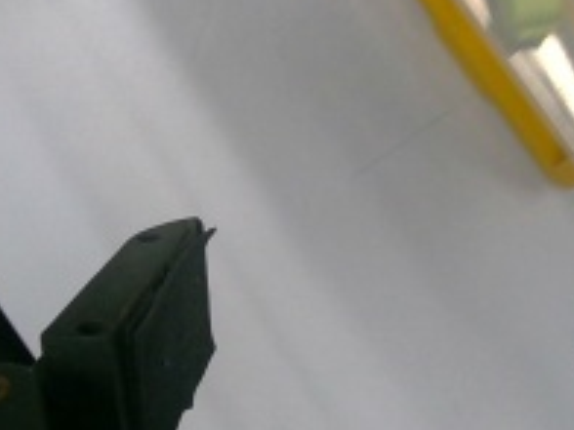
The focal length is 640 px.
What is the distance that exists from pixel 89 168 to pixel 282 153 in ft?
0.376

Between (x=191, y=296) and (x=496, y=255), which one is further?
(x=496, y=255)

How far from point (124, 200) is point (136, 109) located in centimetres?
5.5

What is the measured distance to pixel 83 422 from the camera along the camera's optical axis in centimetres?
7.3

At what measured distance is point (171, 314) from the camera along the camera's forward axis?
0.087 meters

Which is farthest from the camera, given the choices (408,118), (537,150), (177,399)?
(408,118)

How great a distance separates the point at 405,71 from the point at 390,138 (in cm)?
4.4

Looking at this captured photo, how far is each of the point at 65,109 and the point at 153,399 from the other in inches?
13.67

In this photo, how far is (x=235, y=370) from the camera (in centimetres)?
37.4

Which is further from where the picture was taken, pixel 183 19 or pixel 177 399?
pixel 183 19

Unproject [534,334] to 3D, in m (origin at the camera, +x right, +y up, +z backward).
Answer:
(0.150, -0.072, -0.369)

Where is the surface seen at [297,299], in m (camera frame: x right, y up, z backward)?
(0.007, -0.051, -0.379)

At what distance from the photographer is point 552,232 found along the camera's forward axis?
377 mm

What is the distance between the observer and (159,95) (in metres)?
0.397

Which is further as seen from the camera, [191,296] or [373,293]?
[373,293]

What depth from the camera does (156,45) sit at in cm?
40.1

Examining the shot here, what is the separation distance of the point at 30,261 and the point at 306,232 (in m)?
0.161

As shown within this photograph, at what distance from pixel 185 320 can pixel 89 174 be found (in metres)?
0.316

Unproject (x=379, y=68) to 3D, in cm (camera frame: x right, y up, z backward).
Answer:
(5.8, 9.0, -39.5)

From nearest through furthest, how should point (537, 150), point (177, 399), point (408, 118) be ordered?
point (177, 399) → point (537, 150) → point (408, 118)

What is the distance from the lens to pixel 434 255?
0.379 metres

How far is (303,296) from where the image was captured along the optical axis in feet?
1.243

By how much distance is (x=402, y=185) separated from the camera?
15.16 inches
